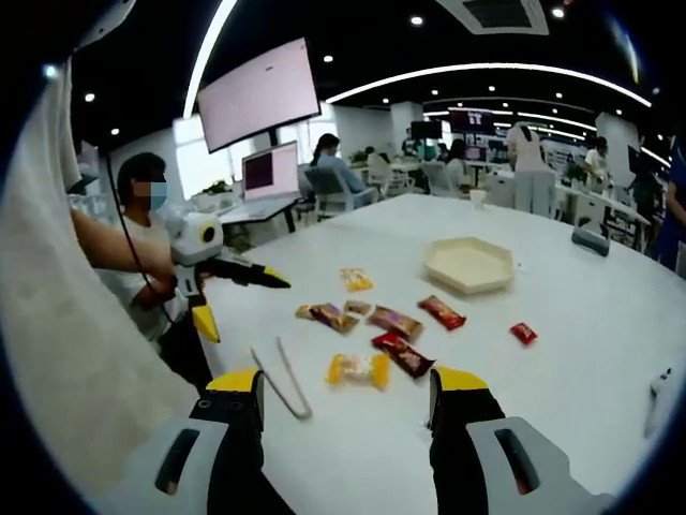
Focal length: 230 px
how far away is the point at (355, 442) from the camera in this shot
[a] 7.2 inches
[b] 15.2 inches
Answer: a
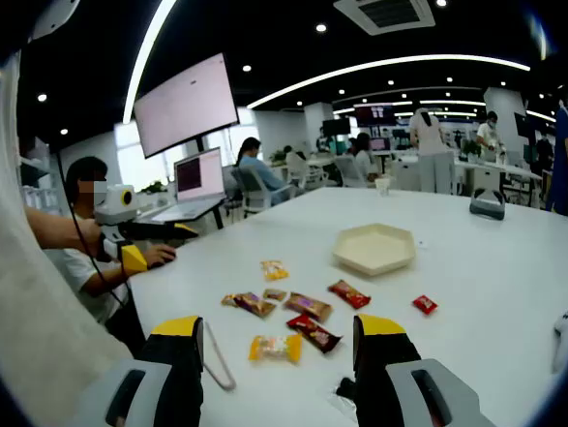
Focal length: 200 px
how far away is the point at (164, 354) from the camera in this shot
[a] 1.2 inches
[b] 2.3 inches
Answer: b
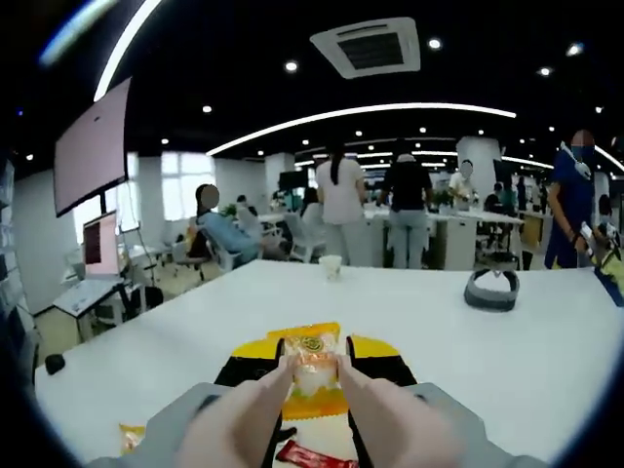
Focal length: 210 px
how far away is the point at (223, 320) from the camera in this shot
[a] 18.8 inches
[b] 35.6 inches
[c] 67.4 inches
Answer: a
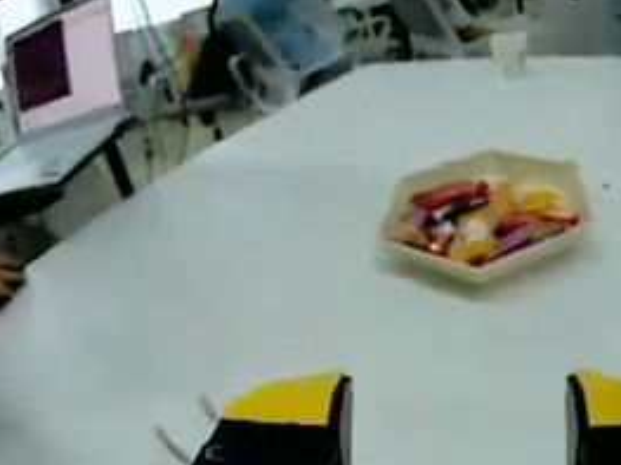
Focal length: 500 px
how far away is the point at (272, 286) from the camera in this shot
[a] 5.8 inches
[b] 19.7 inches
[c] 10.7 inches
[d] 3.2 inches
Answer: b
